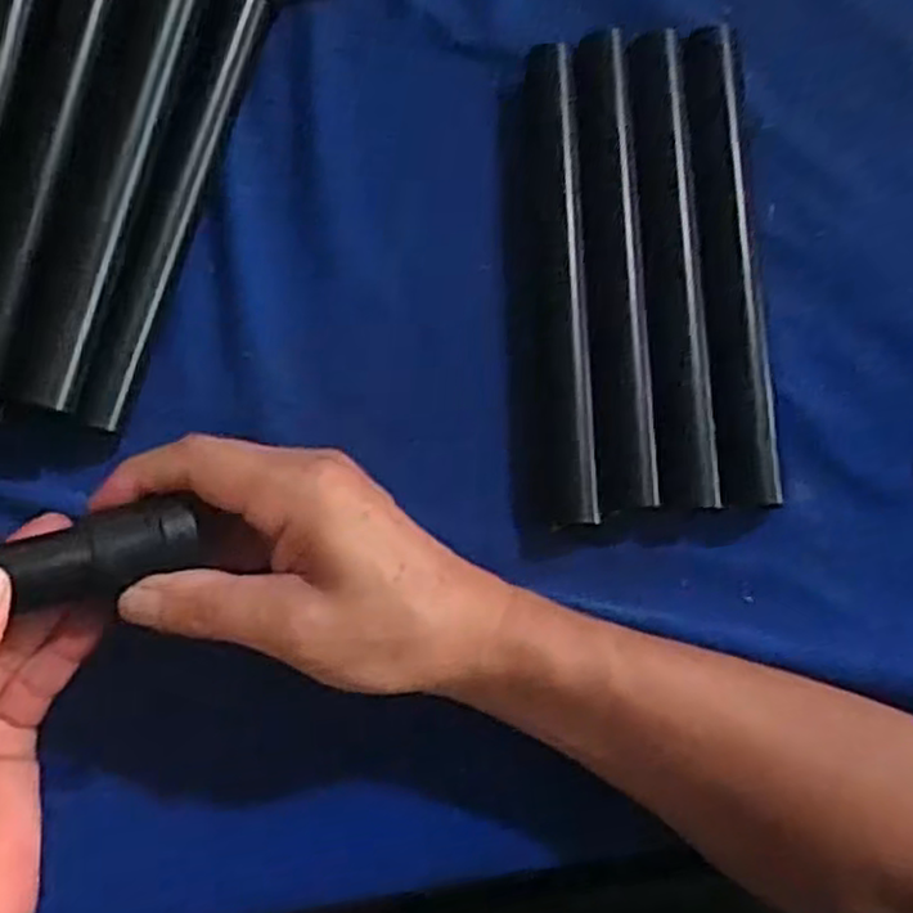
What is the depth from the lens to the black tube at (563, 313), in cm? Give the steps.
Opposite edges: (541, 45), (572, 524)
Physical size across the view ≈ 20.9 cm
Size in pixels = √((572 - 541)² + (524 - 45)²) = 480 px
Focal length ≈ 880 px
Depth = focal length × physical size / size in pixels = 880 × 20.9 / 480 = 38.3 cm
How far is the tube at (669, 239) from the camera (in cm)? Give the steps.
Opposite edges: (648, 33), (694, 508)
Physical size across the view ≈ 20.8 cm
Size in pixels = √((694 - 648)² + (508 - 33)²) = 477 px
Depth = focal length × physical size / size in pixels = 880 × 20.8 / 477 = 38.4 cm
